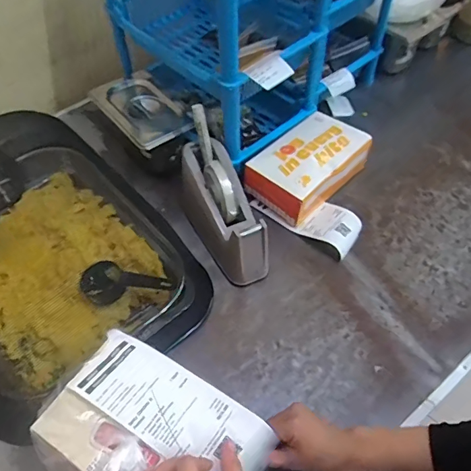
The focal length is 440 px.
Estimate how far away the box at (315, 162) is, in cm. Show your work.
Edge pixels: (263, 202), (350, 125)
Real size: about 17.8 cm
Apparent size = sqrt((350 - 263)^2 + (202 - 125)^2) = 116 px
Depth = focal length * real size / apparent size = 440 * 17.8 / 116 = 67.5 cm
